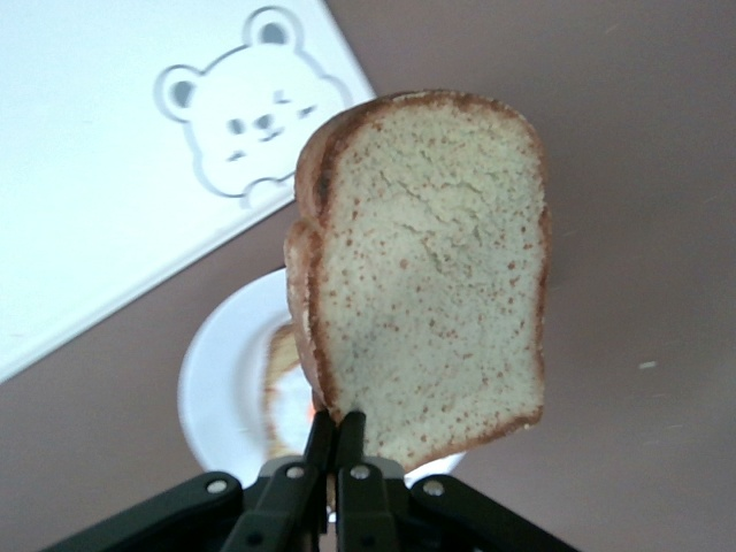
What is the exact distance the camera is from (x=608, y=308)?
1.226 feet

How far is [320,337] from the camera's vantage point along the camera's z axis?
0.449 ft

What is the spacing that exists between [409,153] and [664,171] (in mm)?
302

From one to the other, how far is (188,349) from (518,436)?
0.295 metres

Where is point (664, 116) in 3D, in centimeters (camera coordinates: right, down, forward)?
(22.0, -12.1, 33.0)

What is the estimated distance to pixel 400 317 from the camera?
148mm

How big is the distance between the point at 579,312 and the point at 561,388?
0.072 m

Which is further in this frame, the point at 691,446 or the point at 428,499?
the point at 691,446

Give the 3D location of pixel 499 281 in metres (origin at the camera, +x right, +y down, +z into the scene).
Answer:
(0.048, 0.001, 0.165)

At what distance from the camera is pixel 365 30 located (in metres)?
0.294

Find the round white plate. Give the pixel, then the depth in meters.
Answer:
(220,392), 0.330 meters

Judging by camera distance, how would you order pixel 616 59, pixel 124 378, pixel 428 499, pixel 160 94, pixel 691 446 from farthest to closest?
pixel 691 446, pixel 124 378, pixel 616 59, pixel 160 94, pixel 428 499

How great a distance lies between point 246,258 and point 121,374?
0.453ft

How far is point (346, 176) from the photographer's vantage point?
0.428 feet

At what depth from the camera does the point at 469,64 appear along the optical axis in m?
0.307

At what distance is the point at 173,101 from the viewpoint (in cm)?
29.1

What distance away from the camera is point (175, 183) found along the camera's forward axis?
12.07 inches

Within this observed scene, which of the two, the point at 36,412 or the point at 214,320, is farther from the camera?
the point at 36,412
